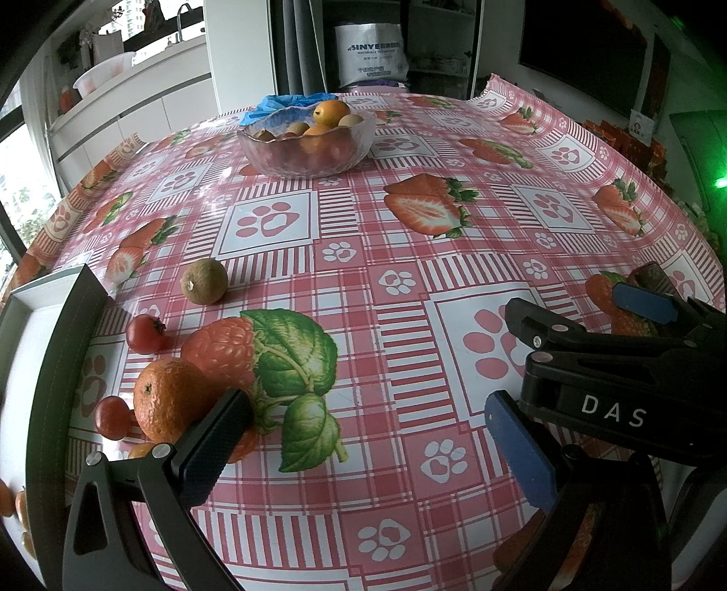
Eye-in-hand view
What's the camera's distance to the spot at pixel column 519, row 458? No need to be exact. Roughly 7 cm.
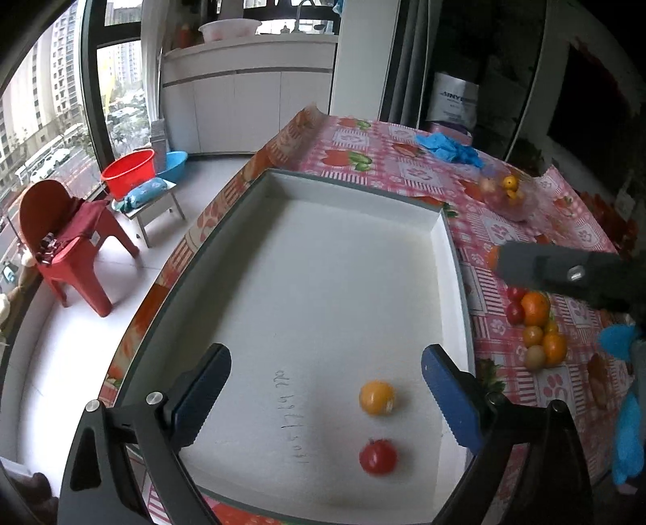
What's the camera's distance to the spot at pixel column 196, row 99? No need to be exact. Roughly 114 cm.
